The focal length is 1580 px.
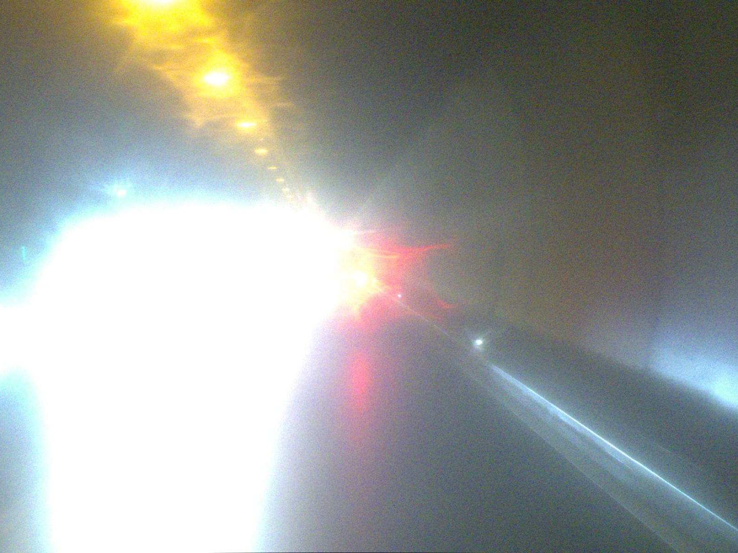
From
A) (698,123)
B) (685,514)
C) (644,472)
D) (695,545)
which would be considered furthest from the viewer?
(698,123)

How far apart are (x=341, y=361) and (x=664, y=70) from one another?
1091cm

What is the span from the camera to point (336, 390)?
2641cm

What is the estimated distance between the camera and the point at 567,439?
12730 mm

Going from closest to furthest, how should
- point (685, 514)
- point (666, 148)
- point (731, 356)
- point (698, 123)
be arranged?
point (685, 514), point (731, 356), point (698, 123), point (666, 148)

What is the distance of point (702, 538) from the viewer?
26.7ft

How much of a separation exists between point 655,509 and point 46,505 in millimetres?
3533

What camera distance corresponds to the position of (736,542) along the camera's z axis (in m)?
7.86

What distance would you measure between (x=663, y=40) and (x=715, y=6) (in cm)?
164

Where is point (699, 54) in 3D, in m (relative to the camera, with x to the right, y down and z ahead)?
(3.11, -2.08, 14.94)

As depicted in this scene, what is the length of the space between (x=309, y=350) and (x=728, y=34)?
13.5 metres

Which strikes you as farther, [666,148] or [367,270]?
[367,270]

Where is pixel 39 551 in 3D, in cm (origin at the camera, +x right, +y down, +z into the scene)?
(-166, 138, 795)

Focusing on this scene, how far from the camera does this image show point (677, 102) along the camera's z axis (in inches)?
626

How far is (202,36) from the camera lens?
2509cm

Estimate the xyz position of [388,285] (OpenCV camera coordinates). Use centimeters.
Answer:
(32, 14, 2643)

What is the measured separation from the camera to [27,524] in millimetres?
8693

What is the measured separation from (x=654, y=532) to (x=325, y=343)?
710 inches

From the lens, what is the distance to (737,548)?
7552 mm

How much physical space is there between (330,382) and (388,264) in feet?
7.17

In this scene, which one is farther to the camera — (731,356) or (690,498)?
(731,356)

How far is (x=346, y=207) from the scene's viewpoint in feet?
86.7

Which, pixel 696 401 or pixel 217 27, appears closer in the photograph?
pixel 696 401
